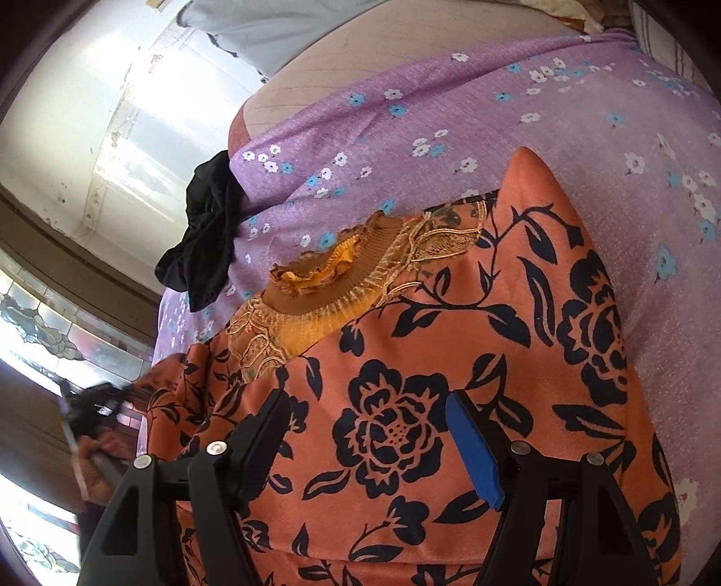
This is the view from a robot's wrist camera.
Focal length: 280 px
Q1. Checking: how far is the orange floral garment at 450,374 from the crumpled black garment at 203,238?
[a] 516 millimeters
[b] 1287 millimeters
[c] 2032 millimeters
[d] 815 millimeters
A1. [a]

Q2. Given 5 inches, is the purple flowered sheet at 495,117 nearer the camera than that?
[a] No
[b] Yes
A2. [a]

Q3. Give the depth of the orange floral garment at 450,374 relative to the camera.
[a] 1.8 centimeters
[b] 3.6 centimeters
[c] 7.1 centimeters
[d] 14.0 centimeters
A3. [d]

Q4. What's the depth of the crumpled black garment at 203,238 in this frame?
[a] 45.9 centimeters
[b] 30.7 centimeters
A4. [a]

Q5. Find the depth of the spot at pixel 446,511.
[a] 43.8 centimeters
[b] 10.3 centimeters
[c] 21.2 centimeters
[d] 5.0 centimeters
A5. [b]

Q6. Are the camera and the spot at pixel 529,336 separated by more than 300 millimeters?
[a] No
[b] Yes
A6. [a]

